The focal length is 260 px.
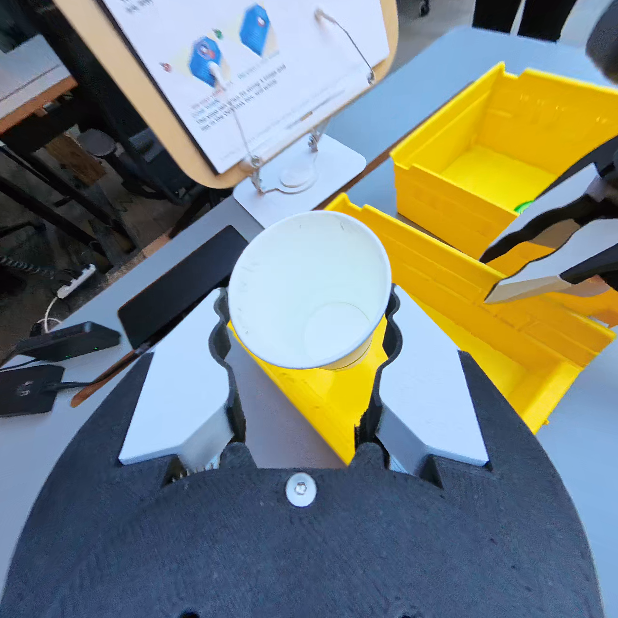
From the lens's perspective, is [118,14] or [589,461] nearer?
[118,14]

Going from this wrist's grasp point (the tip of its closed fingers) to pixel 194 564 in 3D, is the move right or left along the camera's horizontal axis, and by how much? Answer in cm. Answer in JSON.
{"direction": "left", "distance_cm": 1.8}

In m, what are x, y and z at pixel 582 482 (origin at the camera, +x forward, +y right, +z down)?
(0.242, 0.255, 0.162)

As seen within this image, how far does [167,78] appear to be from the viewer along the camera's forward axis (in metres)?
0.259

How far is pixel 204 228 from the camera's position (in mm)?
495

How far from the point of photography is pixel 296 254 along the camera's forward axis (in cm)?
15.7

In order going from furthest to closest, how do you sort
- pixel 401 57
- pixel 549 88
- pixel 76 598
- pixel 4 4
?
pixel 401 57 > pixel 4 4 > pixel 549 88 > pixel 76 598

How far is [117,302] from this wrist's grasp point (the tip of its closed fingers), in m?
0.465

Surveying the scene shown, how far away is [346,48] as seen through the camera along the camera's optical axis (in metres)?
0.319

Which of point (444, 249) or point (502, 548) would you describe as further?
point (444, 249)

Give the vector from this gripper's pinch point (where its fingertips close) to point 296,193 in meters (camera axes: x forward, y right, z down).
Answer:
(0.320, -0.021, -0.196)

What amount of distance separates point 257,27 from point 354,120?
1.022ft

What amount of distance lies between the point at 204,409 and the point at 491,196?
1.569 ft

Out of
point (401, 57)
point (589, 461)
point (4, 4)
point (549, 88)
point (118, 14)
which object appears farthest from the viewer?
point (401, 57)

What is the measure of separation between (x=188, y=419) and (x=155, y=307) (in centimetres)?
43.8

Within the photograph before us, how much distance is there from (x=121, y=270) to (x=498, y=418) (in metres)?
1.965

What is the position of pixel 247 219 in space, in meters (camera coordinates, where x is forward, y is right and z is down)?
(0.479, -0.113, -0.165)

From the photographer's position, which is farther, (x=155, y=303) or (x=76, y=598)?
(x=155, y=303)

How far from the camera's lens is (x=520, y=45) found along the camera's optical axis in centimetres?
51.2

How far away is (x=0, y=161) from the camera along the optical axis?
2.720 metres

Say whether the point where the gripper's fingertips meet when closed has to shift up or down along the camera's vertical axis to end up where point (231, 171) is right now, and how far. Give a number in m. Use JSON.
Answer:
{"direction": "up", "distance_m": 0.158}

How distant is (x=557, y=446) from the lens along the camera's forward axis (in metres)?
0.257

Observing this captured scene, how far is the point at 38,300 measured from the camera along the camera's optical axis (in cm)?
165.8

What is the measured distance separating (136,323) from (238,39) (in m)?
0.407

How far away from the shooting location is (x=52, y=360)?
43.3 centimetres

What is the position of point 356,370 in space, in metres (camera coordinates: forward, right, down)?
(0.325, 0.059, 0.078)

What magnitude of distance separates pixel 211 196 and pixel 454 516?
5.229 ft
